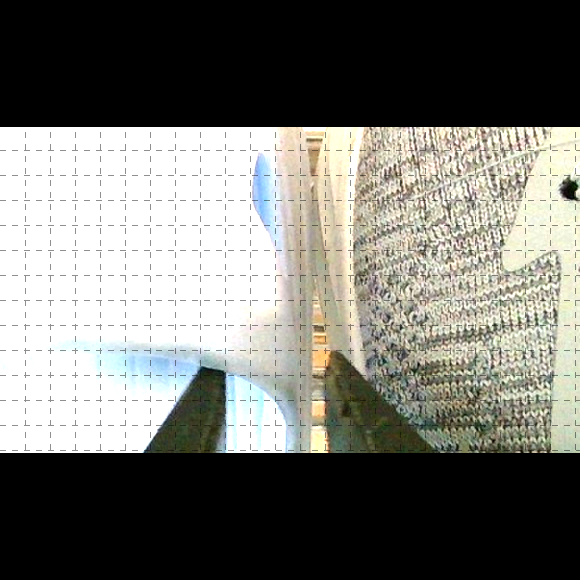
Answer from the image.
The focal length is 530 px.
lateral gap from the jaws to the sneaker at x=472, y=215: Right 3.7 cm.
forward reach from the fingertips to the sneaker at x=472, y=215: 1.3 cm.
